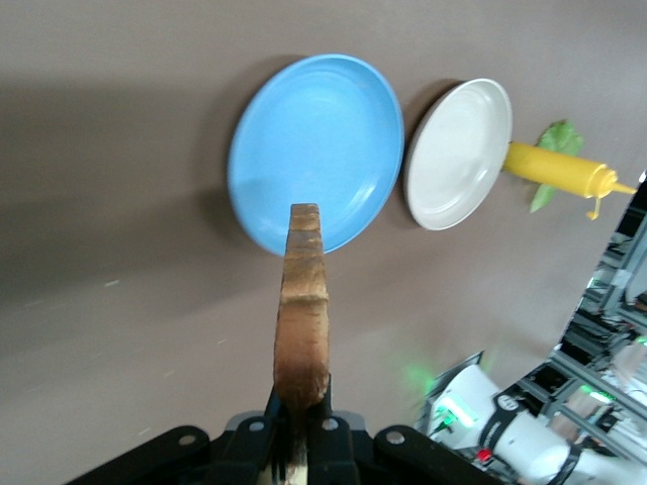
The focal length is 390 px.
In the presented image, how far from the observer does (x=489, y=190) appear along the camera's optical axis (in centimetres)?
64.2

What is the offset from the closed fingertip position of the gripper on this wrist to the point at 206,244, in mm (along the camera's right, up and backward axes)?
(-103, 65, -207)

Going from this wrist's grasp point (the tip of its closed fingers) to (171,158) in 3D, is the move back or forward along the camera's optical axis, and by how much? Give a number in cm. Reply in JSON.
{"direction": "forward", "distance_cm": 15.2}

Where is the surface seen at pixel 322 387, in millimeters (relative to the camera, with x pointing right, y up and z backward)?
(-1, -44, -123)

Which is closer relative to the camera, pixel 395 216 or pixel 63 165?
pixel 63 165

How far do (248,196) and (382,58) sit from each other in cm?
19.9

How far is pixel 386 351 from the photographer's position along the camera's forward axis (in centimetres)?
66.8

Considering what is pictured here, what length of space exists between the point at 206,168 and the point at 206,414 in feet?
1.005

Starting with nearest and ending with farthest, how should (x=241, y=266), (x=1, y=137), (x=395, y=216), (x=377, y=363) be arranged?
(x=1, y=137)
(x=241, y=266)
(x=395, y=216)
(x=377, y=363)

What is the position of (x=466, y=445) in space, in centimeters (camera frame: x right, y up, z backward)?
(31.0, -43.9, -86.1)

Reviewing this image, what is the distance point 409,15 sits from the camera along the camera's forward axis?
0.395 m

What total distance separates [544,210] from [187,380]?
0.748m

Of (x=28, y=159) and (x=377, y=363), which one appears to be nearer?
(x=28, y=159)

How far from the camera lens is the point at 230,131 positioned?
33.6 centimetres

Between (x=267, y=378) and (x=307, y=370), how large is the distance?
42.2 centimetres

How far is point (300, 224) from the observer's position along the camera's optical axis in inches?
7.80

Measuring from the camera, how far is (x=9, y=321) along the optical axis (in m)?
0.298

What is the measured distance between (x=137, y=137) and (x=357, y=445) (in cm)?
27.6

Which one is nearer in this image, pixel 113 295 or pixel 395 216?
pixel 113 295

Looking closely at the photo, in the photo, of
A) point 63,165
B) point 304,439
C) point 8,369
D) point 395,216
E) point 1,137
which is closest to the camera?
point 304,439

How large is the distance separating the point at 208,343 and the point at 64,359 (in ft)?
0.439

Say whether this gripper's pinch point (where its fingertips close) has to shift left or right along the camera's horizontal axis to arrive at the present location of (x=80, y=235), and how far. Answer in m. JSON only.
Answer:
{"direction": "left", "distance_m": 0.181}

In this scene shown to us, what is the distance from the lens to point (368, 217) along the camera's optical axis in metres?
0.460

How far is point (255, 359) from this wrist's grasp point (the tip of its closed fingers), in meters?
0.334

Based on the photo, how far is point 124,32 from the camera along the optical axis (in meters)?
0.263

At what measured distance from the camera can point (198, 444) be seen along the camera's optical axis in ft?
0.355

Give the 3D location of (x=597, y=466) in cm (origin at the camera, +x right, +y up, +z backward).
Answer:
(53.6, -43.4, -76.9)
